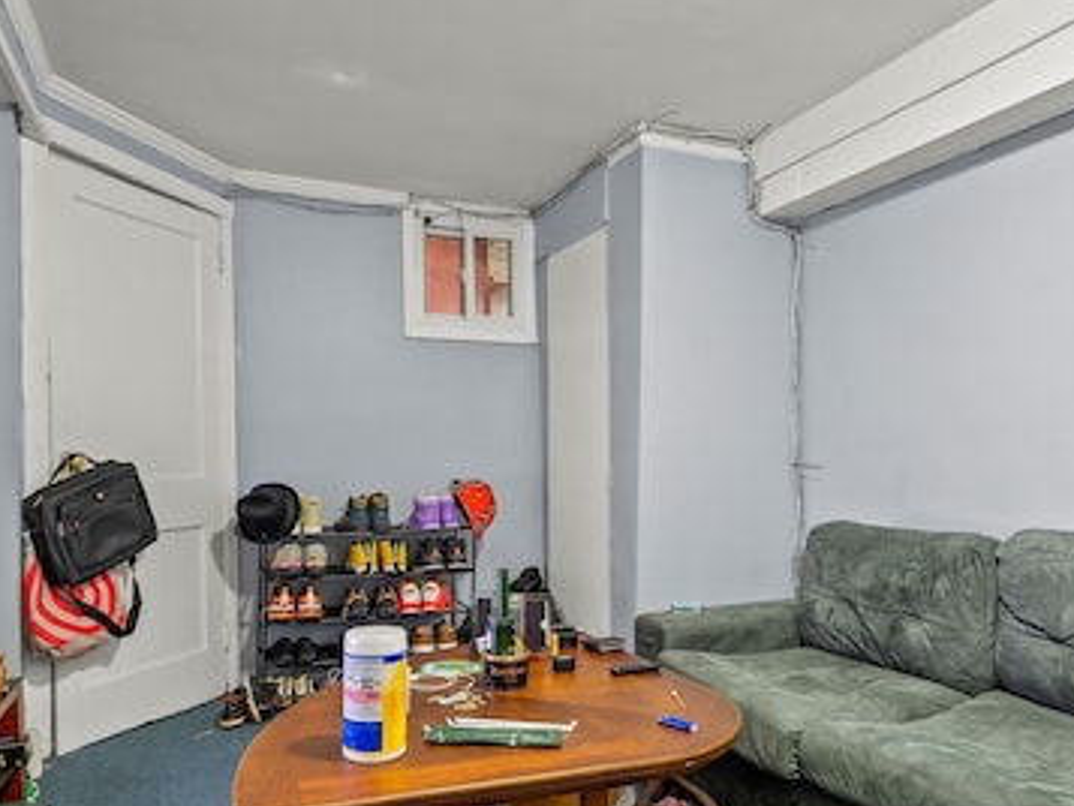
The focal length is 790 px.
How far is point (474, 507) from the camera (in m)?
3.82
